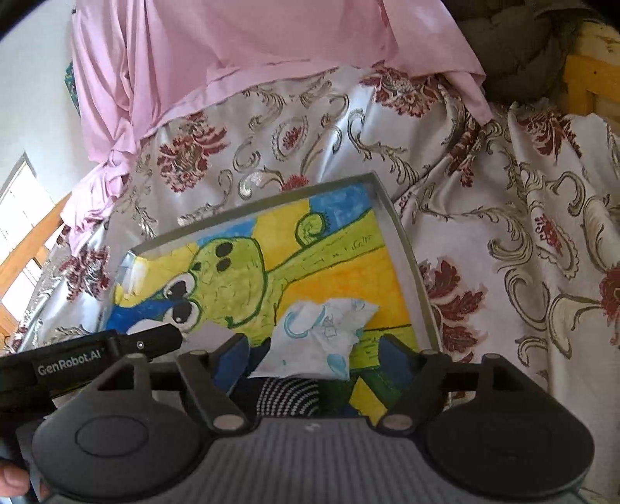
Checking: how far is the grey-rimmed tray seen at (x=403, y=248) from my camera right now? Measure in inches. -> Roughly 9.3 inches.
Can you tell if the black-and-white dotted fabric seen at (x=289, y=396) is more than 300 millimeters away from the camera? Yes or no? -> no
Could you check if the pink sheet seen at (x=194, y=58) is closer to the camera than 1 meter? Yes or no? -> yes
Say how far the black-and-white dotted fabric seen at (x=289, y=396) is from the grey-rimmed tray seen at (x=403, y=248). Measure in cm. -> They're about 15.0 centimeters apart.
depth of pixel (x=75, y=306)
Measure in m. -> 0.312 meters or so.
